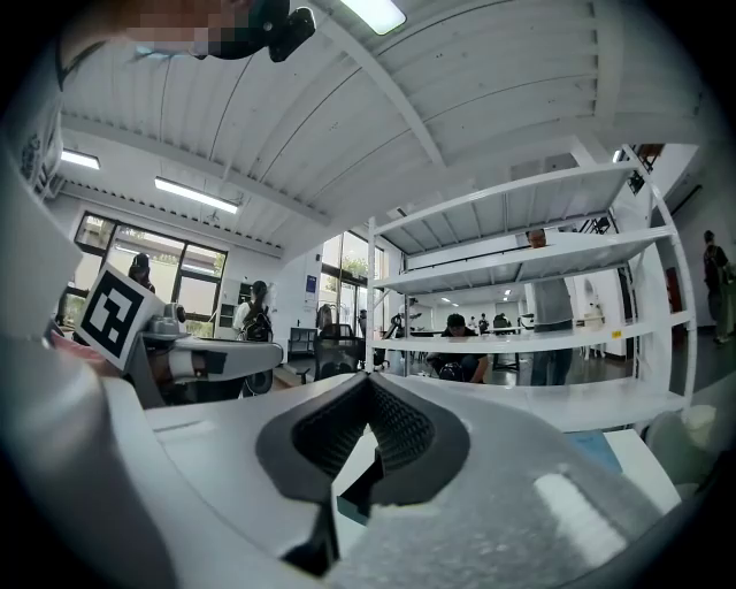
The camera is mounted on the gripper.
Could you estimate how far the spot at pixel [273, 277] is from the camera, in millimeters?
3769 mm
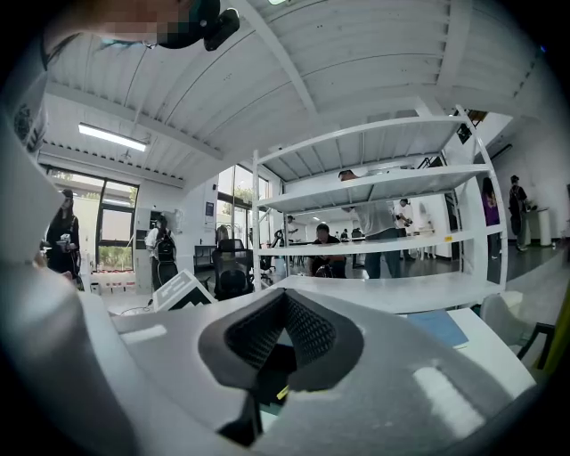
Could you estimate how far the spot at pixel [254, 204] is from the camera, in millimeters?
1139 mm
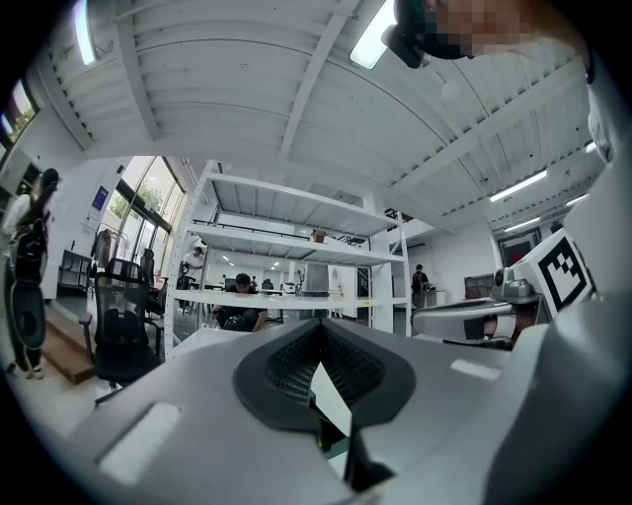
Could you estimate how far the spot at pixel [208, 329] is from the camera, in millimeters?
1058 mm
